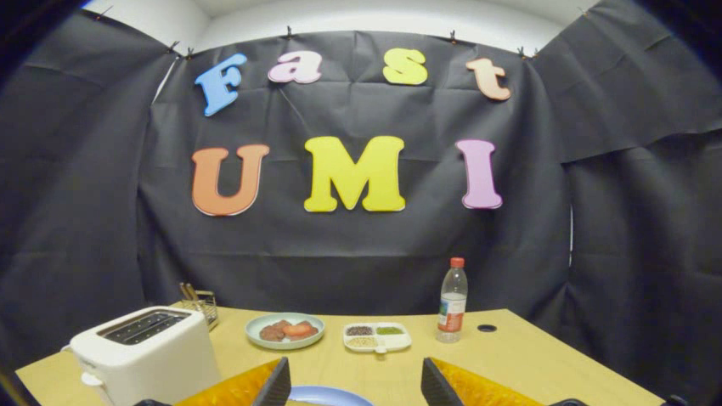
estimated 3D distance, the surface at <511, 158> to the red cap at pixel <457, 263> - 64.8 centimeters
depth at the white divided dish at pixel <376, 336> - 59.1 centimeters
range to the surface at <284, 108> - 102.7 centimeters
